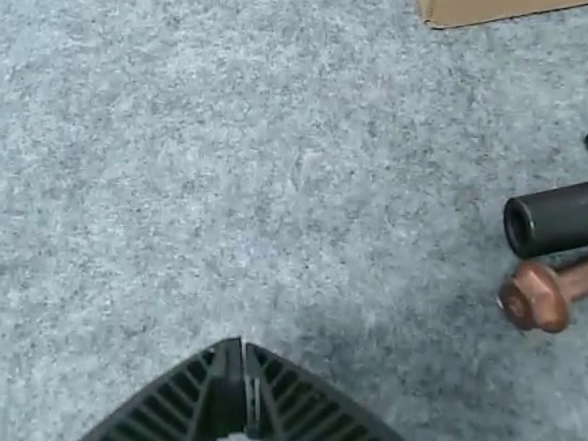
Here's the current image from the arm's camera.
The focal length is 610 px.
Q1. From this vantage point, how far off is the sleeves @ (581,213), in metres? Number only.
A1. 0.169

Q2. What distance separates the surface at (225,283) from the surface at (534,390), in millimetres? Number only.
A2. 91

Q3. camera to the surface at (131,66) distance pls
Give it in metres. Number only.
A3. 0.219

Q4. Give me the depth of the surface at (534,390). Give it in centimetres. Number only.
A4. 16.5

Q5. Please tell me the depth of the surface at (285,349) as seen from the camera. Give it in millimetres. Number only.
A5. 172

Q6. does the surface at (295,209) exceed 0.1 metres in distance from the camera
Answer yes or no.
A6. Yes.

